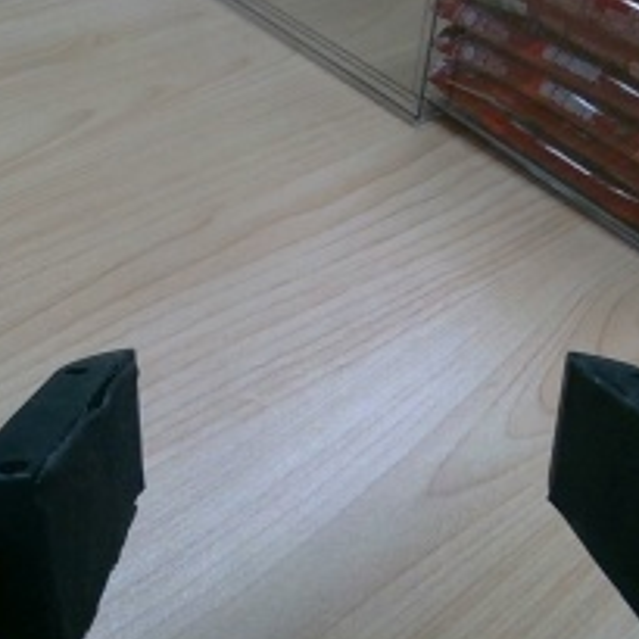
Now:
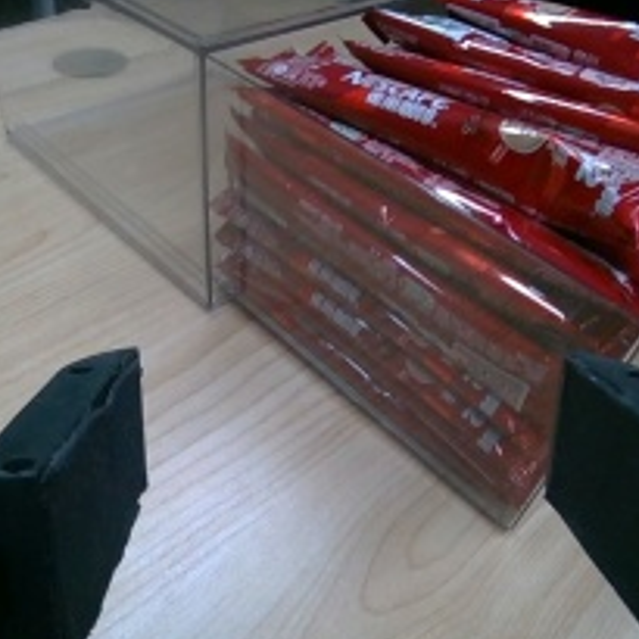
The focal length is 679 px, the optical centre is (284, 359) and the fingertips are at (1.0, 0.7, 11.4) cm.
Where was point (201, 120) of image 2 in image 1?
out of view
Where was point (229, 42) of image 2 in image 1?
out of view
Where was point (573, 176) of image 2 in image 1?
out of view
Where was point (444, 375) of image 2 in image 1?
out of view
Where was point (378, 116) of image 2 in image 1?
out of view
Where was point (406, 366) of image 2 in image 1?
out of view
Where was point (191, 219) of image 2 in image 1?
[400, 44]
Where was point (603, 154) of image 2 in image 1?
out of view
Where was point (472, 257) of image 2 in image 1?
out of view
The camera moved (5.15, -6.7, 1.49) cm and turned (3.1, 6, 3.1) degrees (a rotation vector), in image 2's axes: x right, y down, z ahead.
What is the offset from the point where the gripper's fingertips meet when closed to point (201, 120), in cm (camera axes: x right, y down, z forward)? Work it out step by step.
In image 1: out of view, so can't triangulate
Estimated depth ≈ 22.4 cm
Right of the camera = (x − centre x) × depth / focal length = (201 − 284) × 22.4 / 679 = -2.7 cm
Down from the camera = (y − centre y) × depth / focal length = (120 − 359) × 22.4 / 679 = -7.9 cm
Offset = (right, down, depth) − fingertips = (-2.7, -7.9, 22.4) − (1.0, 0.7, 11.4) = (-3.7, -8.6, 11.0) cm
Between the fingers? no
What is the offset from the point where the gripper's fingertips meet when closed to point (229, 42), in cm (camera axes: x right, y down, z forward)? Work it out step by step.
In image 1: out of view, so can't triangulate
Estimated depth ≈ 21.3 cm
Right of the camera = (x − centre x) × depth / focal length = (229 − 284) × 21.3 / 679 = -1.7 cm
Down from the camera = (y − centre y) × depth / focal length = (42 − 359) × 21.3 / 679 = -9.9 cm
Offset = (right, down, depth) − fingertips = (-1.7, -9.9, 21.3) − (1.0, 0.7, 11.4) = (-2.7, -10.6, 9.9) cm
Between the fingers? no
